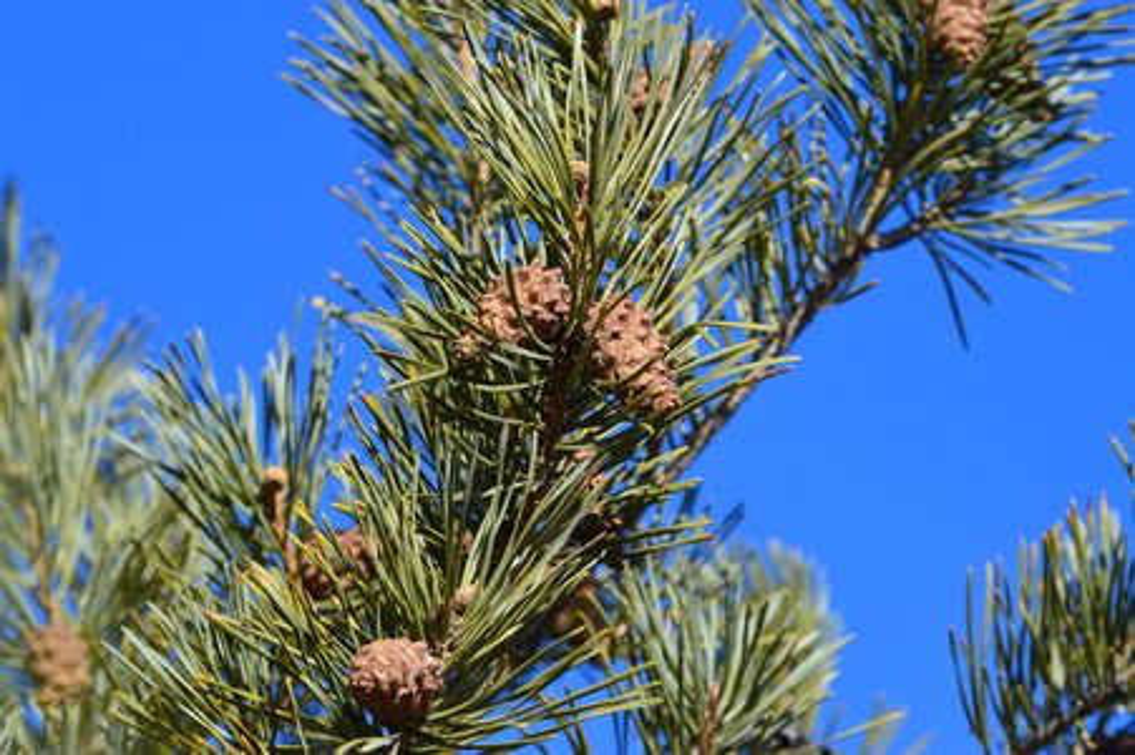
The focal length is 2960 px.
Determine the physical width of the brown scaly cone at (632, 356). Use meters. Just the number. 0.025
Length of the brown scaly cone at (632, 356) (meters)? Just the number. 0.042
Tell me how far into the scene the brown scaly cone at (632, 356) sits, measured from the camera. Use meters. Just the number. 0.967
